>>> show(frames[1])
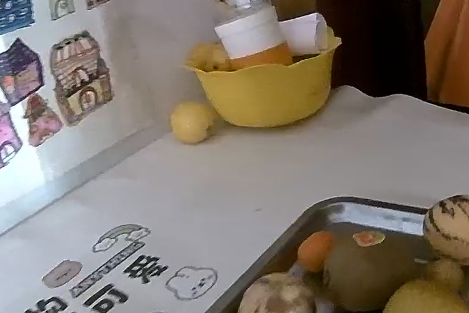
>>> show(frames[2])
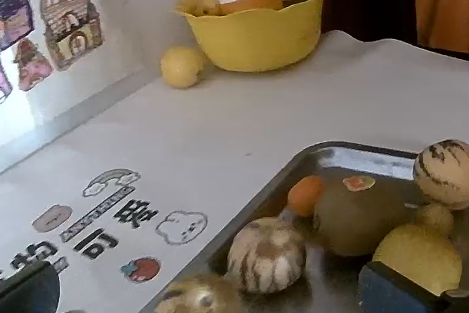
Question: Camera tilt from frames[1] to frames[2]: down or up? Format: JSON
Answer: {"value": "down"}

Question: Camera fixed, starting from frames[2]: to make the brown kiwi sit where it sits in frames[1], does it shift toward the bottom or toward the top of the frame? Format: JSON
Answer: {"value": "toward the bottom"}

